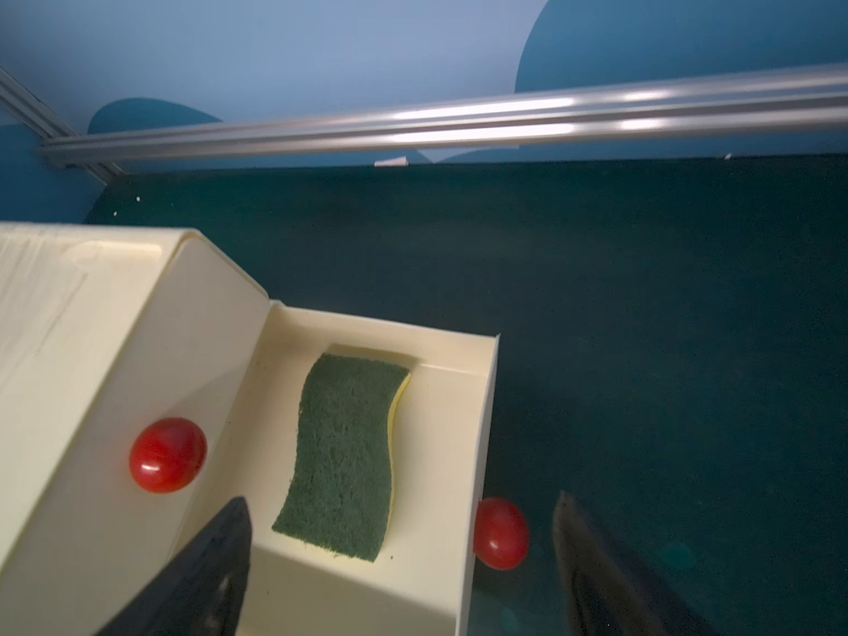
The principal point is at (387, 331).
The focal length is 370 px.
With axes x right, y up, z backward, give the vector in centimetres that goes from the camera to the sponge.
(-3.4, -11.0, -23.9)
Work out the vector from the gripper's fingertips to the red ball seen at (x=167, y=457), giving x, y, z in centimetres along the camera axes x right, y up, z backward.
(-10.1, -0.9, -6.9)
